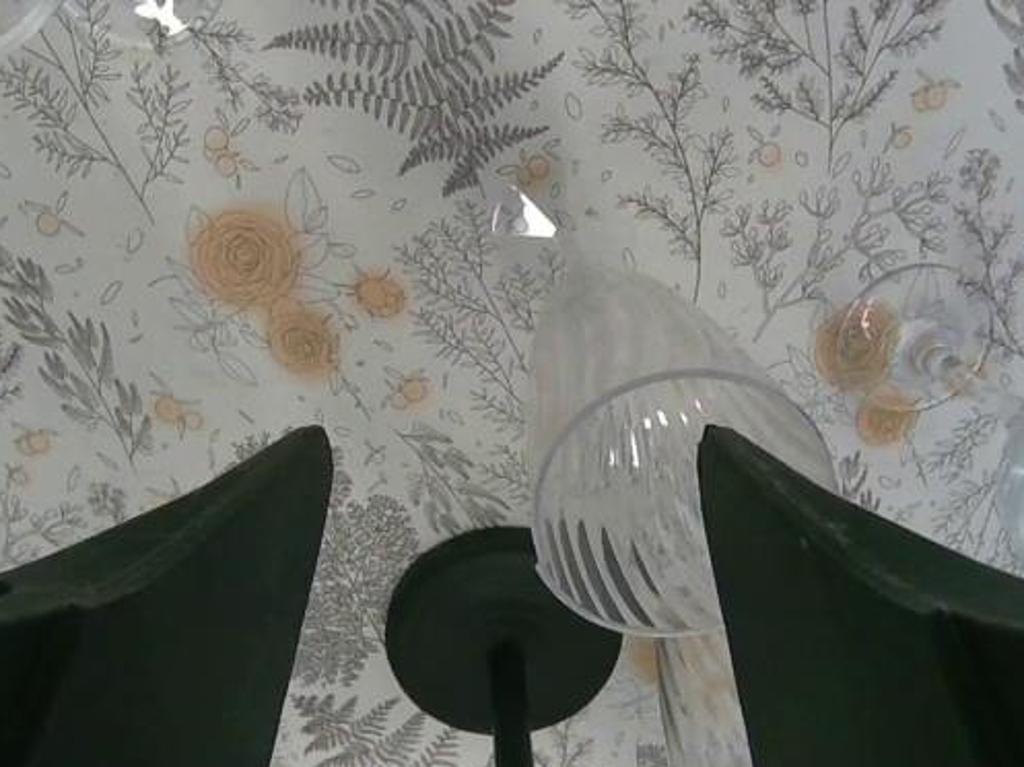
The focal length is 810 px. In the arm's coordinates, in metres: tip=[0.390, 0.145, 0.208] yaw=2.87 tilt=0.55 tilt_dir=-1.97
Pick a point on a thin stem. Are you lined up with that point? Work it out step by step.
Thin stem: pixel (514, 735)
Going straight down, the gripper lands at: (481, 236)
Gap right in the image: about 0.009 m
Gap up in the image: about -0.197 m
Image right, in the arm's axes = (cos(yaw), sin(yaw)) = (cos(2.87), sin(2.87)) = (-0.963, 0.268)
Image up, in the arm's axes = (-sin(yaw), cos(yaw)) = (-0.268, -0.963)
Move = gap right * image right + gap up * image up = 0.009 * (-0.963, 0.268) + (-0.197) * (-0.268, -0.963) = (0.044, 0.192) m
Goal = tip + move = (0.390, 0.145) + (0.044, 0.192) = (0.434, 0.337) m
Length of the move = sqrt(0.044^2 + 0.192^2) = 0.197 m
Lined up (within 0.02 m)? 0.197 >= 0.02, so no
